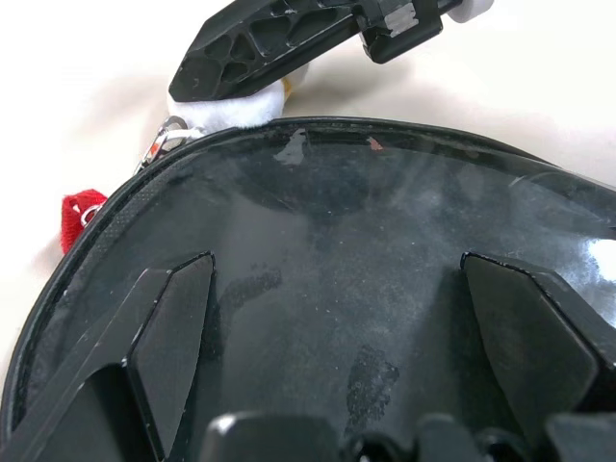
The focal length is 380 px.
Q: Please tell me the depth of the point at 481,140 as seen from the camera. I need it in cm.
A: Estimated at 12.8 centimeters.
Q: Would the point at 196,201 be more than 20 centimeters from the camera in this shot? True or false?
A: false
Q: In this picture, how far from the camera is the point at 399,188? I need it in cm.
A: 12.2 centimeters from the camera.
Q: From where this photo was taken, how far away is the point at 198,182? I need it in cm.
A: I'd estimate 12.1 centimeters.
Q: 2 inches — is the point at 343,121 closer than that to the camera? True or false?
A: false
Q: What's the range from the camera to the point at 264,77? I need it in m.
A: It's about 0.127 meters away.
